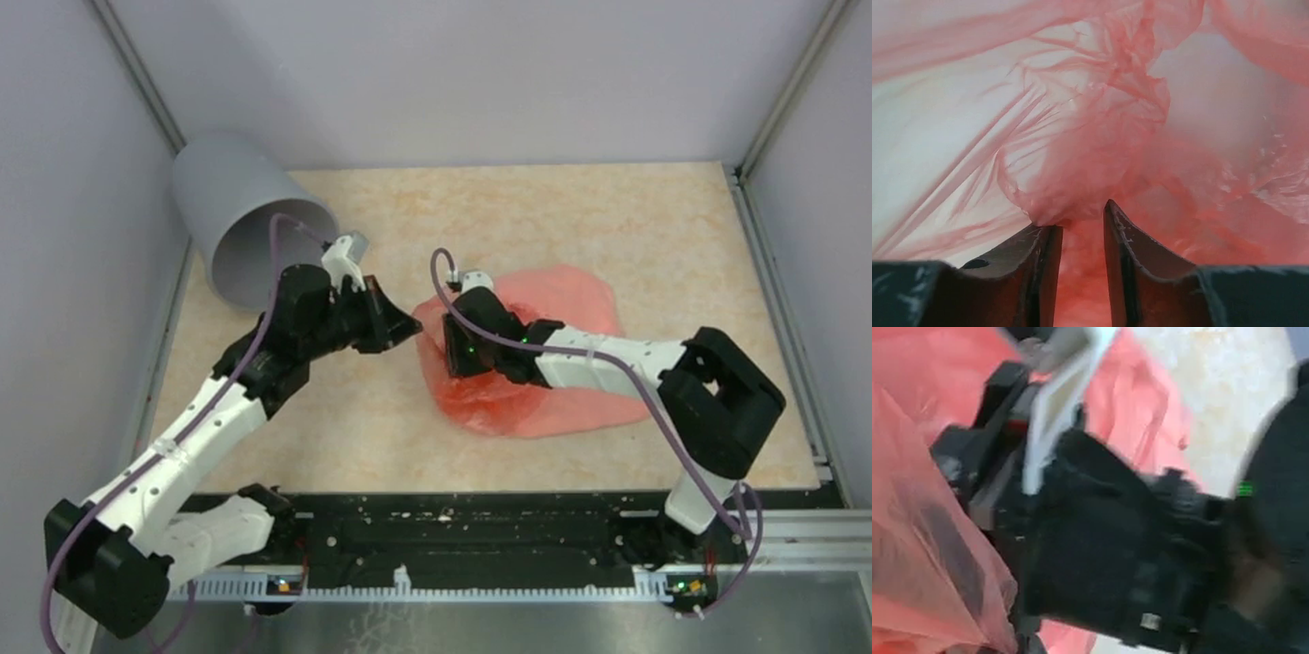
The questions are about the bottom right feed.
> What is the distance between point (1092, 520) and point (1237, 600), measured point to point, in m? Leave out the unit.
0.056
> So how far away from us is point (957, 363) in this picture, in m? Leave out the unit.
0.355
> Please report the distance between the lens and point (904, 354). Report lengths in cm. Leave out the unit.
34.0
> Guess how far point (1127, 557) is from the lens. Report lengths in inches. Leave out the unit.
8.3
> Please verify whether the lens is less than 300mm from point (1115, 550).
yes
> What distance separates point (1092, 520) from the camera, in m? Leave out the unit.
0.213
